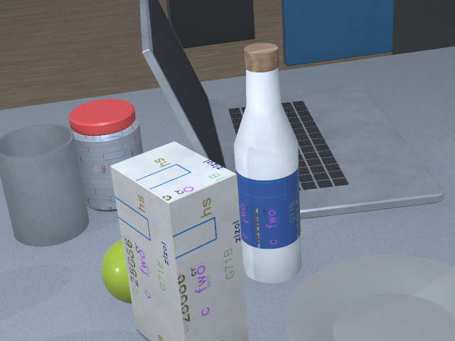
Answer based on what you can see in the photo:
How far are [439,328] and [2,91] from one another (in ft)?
9.366

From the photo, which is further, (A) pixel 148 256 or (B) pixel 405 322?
(B) pixel 405 322

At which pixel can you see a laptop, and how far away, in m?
[322, 121], 1.052 m

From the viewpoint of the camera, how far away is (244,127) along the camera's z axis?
69.0 centimetres

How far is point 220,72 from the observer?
3259 millimetres

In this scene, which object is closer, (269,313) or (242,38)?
(269,313)

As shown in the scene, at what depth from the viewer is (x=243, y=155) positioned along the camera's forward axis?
69.2 centimetres

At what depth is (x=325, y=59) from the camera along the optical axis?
3.291 m

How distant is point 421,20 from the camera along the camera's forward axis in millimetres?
2699

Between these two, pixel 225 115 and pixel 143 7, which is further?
pixel 225 115

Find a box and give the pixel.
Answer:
[182, 246]

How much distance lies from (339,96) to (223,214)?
22.71 inches

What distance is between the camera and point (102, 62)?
3485 millimetres

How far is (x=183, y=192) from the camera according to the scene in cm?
56.6

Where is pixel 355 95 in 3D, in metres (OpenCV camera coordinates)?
(0.190, -0.111, 1.125)

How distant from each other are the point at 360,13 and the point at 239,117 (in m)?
2.295

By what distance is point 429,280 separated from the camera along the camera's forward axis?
71.4cm

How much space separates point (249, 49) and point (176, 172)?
0.143 meters

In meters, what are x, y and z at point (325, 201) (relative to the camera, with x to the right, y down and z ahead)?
(0.110, 0.035, 0.857)
